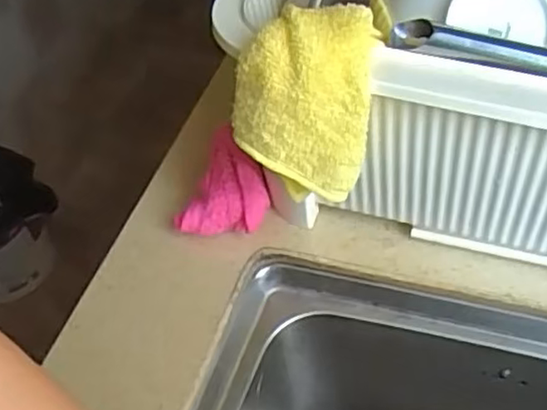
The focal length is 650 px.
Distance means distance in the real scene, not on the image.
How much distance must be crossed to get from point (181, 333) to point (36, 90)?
1.63m

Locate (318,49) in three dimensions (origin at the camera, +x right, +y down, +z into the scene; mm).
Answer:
(25, -85, 363)

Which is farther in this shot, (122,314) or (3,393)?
(122,314)

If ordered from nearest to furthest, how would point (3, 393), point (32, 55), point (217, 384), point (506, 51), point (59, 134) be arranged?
point (3, 393)
point (506, 51)
point (217, 384)
point (32, 55)
point (59, 134)

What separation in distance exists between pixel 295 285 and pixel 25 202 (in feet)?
3.72

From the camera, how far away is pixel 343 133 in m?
0.39

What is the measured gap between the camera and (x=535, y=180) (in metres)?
0.39

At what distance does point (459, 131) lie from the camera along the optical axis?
14.88 inches

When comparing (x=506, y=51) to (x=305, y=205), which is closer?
(x=506, y=51)

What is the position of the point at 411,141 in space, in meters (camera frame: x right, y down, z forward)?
(0.087, -0.040, 0.408)

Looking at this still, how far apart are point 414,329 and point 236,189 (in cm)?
17.6

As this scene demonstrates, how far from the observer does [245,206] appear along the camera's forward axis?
504 mm

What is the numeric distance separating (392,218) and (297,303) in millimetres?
101

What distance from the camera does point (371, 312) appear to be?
0.51 metres

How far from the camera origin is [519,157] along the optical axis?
1.239 feet

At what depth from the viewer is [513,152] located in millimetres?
377

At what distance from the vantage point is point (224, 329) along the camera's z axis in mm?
502

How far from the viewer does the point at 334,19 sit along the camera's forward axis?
1.228 feet

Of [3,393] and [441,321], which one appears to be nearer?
[3,393]

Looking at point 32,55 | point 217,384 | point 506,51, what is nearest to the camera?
point 506,51

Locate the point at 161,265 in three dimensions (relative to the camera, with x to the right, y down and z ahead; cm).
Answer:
(-8.6, 4.8, 52.8)

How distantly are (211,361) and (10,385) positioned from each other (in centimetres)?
23.0

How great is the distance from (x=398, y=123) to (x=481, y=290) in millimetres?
159
